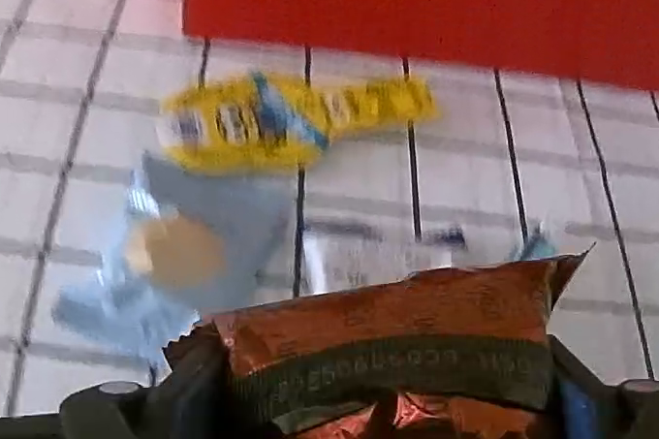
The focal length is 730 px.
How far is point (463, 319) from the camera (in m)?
0.127
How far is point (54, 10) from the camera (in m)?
0.314
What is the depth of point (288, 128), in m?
0.288
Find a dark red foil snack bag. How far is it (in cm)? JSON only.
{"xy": [396, 404], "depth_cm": 11.3}
